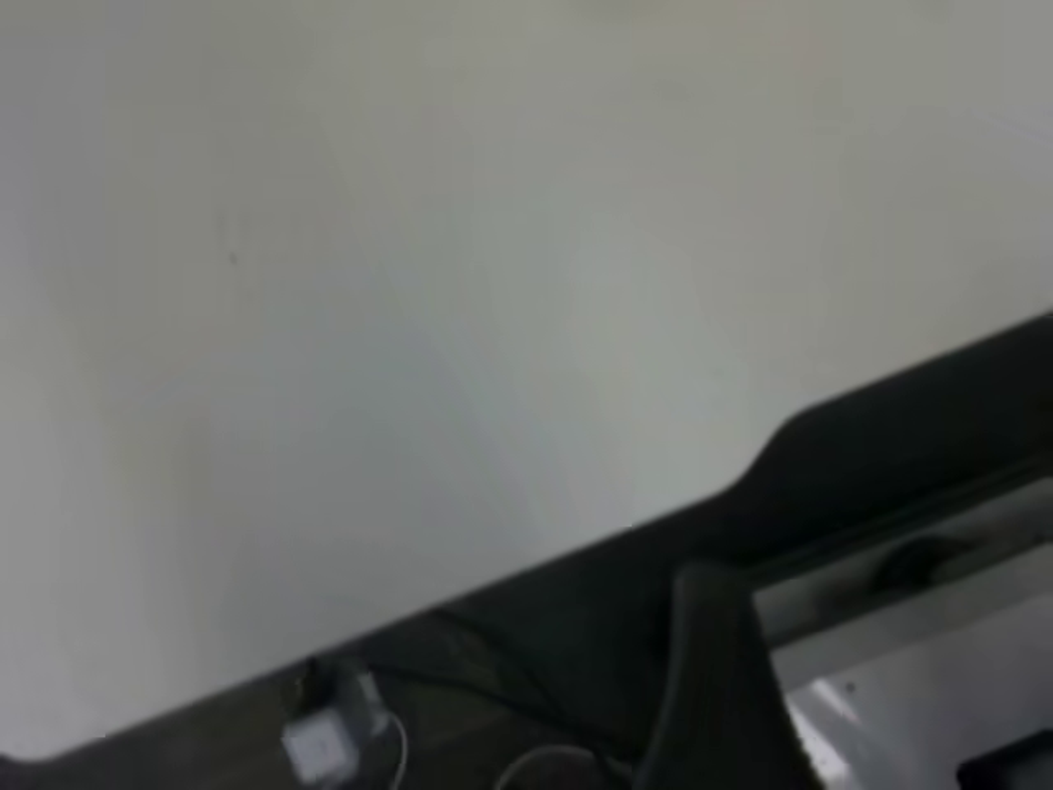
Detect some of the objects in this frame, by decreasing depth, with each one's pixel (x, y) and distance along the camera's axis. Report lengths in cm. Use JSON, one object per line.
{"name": "black cable", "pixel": [417, 677], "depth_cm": 153.3}
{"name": "black cable", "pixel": [491, 637], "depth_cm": 153.2}

